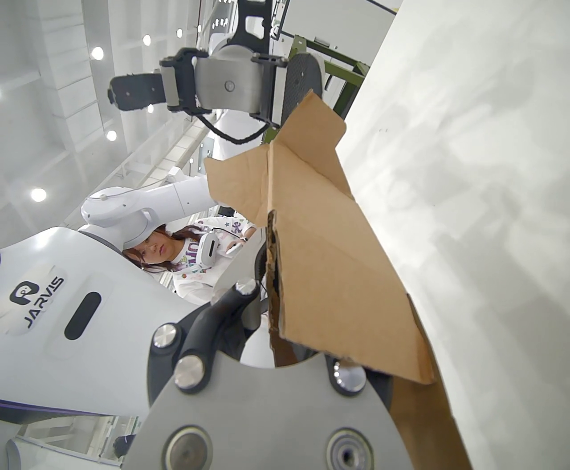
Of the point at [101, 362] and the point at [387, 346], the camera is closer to the point at [387, 346].
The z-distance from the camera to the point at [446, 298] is 200 millimeters.
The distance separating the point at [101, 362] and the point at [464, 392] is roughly 437 millimeters.
